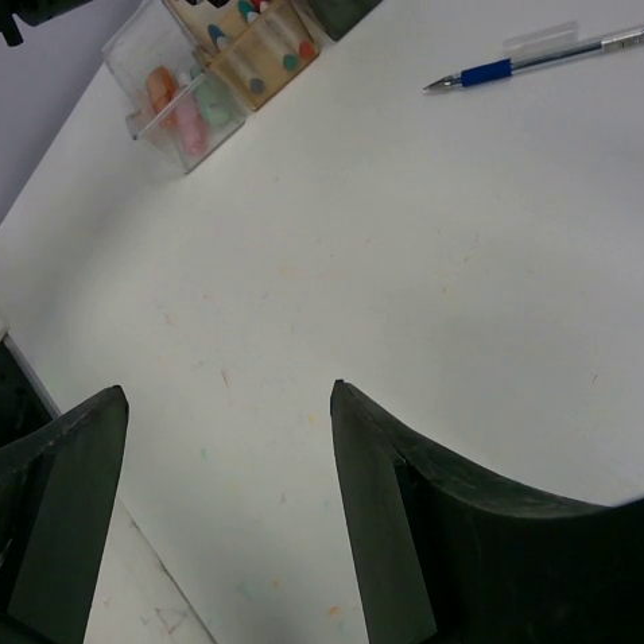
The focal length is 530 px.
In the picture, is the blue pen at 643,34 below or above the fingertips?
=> Above.
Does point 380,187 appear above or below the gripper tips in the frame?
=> Above.
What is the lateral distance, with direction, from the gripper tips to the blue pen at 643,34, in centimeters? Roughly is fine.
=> Right by 22 centimetres.
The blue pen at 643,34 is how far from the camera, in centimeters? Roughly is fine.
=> 29 centimetres.
